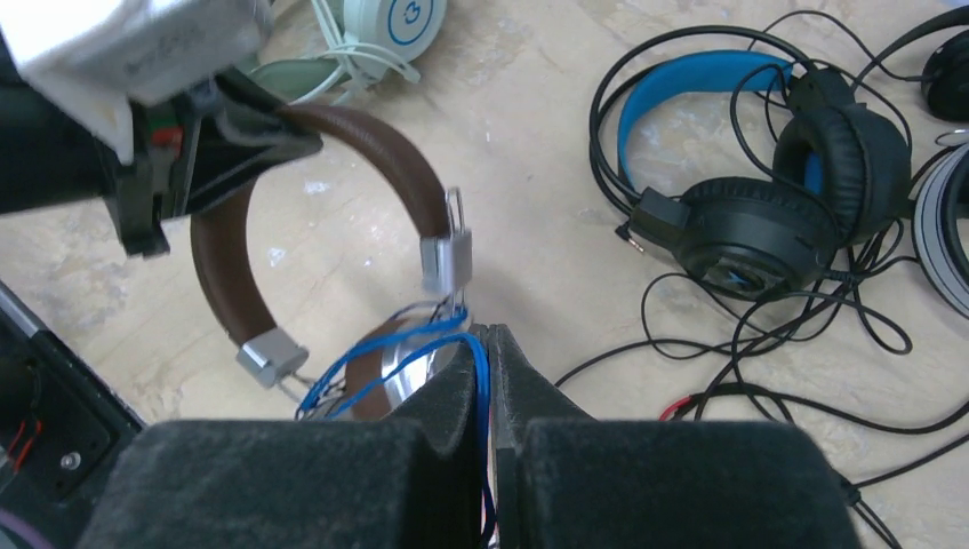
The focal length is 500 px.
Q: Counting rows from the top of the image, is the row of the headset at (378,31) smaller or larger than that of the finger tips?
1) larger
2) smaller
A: 2)
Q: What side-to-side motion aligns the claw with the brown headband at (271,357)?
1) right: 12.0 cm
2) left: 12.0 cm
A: 2)
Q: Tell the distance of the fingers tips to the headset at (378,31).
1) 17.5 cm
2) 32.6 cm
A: 2)
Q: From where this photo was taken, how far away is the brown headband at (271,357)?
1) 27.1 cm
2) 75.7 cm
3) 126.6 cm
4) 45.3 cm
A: 1)
